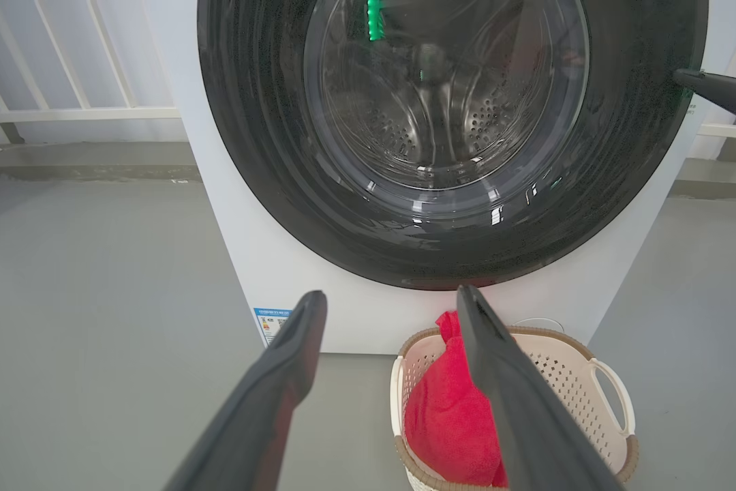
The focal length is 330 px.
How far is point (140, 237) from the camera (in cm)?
84.6
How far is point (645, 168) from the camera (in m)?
0.33
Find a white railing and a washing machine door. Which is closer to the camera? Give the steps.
White railing: at (68, 113), depth: about 105.6 cm
Washing machine door: at (252, 136), depth: about 32.7 cm
Compare the depths: 32.7 < 105.6
Closer to the camera: washing machine door
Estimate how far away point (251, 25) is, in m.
0.28
